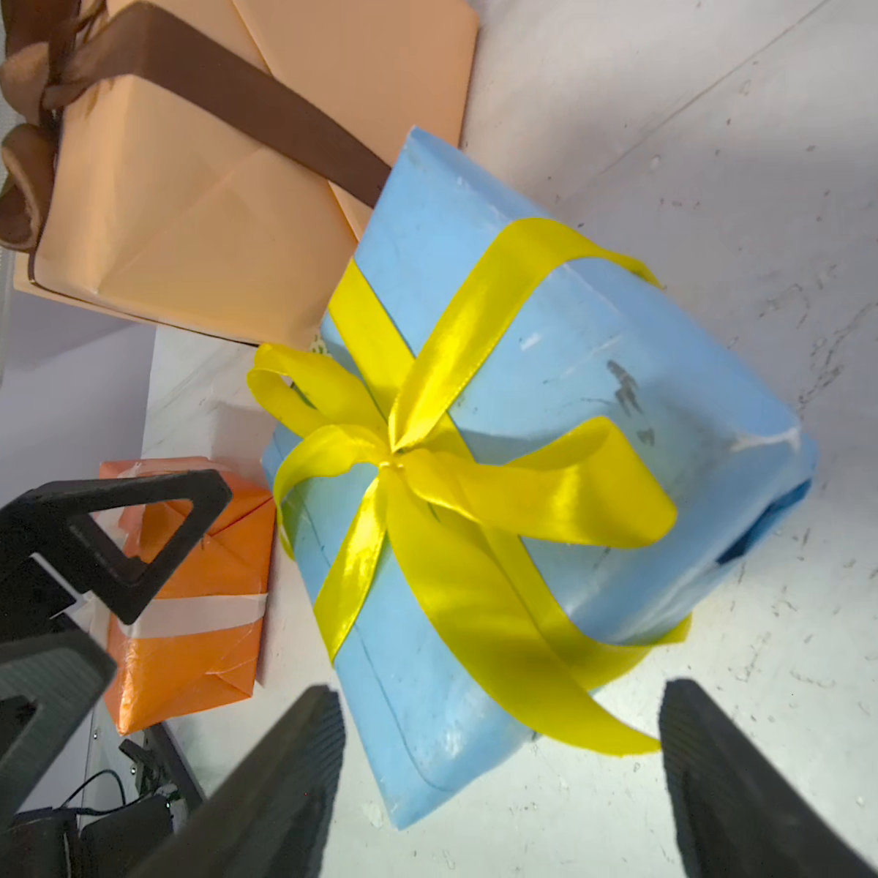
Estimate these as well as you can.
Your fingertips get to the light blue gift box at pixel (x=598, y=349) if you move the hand 0.02 m right, 0.06 m up and 0.03 m forward.
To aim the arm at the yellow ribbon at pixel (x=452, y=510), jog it 0.01 m left and 0.02 m up.
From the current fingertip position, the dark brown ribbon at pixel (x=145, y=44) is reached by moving 0.11 m left, 0.12 m up and 0.12 m forward.
